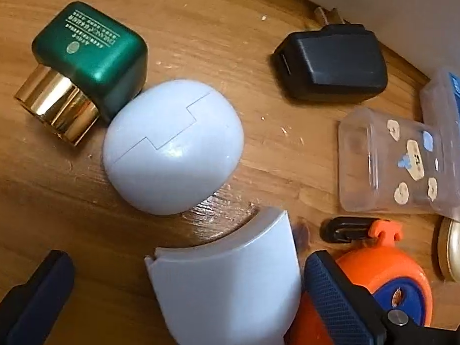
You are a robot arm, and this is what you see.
Would the black adapter be on the left or right hand side of a person looking over the camera's shoulder?
Right
Is pulling the black adapter to the left in the photo a way to move it away from the gold cap at (60, 103)?
No
